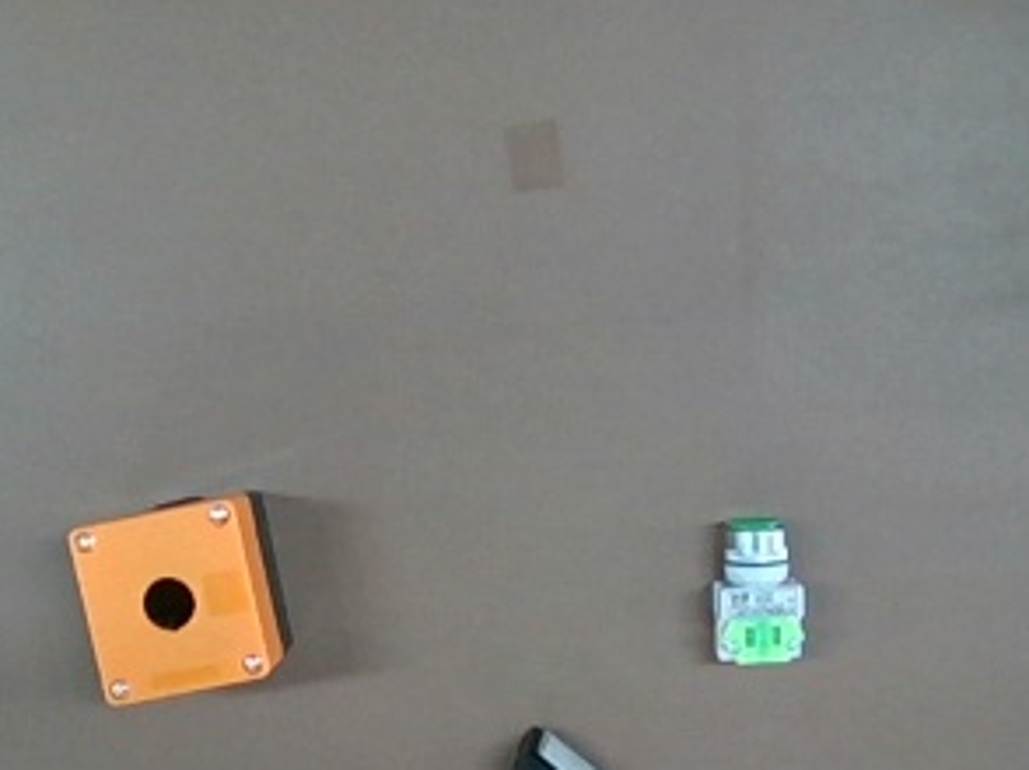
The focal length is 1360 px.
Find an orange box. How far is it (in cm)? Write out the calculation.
Position in the image: (176, 582)
Endpoints: (89, 621), (273, 580)
Size in the image = √((273 - 89)² + (621 - 580)²) = 189 px
Actual size ≈ 7.8 cm
Distance from the camera = focal length · actual size / size in the image = 1360 · 7.8 / 189 = 56.1 cm
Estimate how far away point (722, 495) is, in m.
0.623
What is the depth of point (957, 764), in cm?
63.8
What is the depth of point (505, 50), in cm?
60.1
